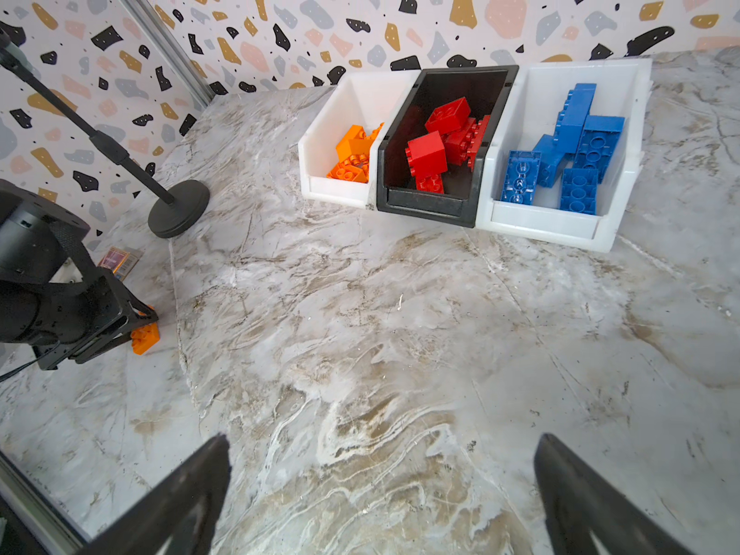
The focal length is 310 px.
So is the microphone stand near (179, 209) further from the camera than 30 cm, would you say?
Yes
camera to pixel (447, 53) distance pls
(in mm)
Approximately 514 mm.
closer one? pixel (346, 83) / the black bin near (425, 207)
I'd say the black bin near (425, 207).
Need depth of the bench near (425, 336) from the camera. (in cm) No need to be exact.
About 31 cm from the camera.
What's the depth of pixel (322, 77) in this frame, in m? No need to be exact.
It's roughly 0.64 m from the lens.
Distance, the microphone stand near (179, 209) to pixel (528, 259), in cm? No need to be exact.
About 55 cm, straight-line.
